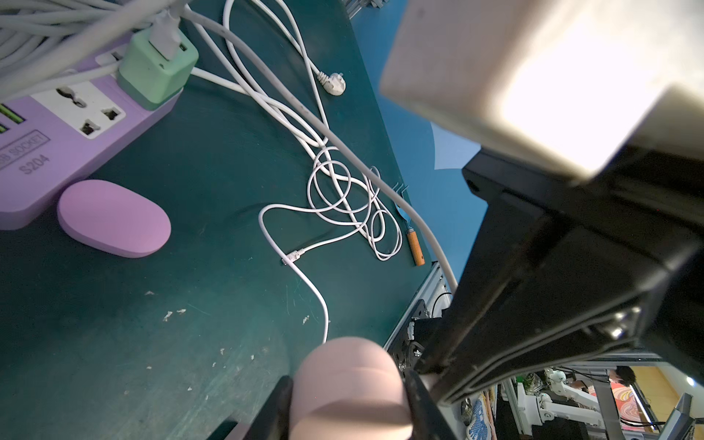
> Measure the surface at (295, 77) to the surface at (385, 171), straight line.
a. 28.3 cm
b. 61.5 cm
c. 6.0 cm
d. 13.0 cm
a.
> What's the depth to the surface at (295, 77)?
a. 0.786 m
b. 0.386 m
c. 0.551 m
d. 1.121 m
b.
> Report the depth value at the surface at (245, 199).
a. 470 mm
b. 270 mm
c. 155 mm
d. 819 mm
b.
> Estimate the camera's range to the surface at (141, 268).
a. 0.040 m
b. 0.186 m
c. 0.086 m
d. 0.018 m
b.
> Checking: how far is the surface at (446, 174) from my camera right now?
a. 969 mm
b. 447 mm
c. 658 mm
c.
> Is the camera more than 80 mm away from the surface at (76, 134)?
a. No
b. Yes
b.
